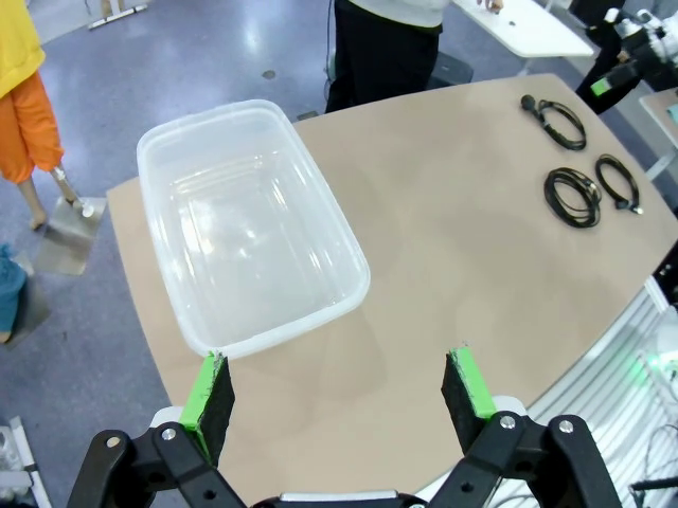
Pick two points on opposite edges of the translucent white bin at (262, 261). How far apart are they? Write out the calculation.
Real size: about 21.2 cm
Opposite edges: (157, 256), (332, 195)
Apparent size = sqrt((332 - 157)^2 + (256 - 195)^2) = 185 px
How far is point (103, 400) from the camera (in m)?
1.154
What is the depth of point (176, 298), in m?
0.365
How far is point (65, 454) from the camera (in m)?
1.029
